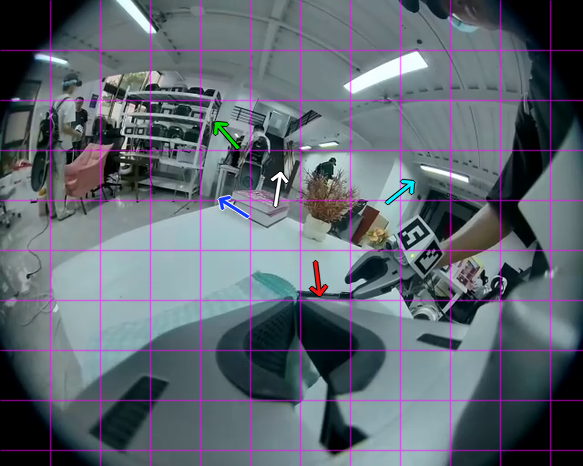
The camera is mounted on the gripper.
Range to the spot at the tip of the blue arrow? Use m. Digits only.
2.61
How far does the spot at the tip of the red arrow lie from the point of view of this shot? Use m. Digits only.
0.25
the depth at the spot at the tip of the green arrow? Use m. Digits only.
2.01
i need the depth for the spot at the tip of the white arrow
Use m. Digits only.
5.39
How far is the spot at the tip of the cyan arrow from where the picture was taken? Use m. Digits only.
2.87
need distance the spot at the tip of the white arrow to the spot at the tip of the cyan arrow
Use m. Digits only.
4.61
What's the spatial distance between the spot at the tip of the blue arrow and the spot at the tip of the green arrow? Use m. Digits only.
1.53
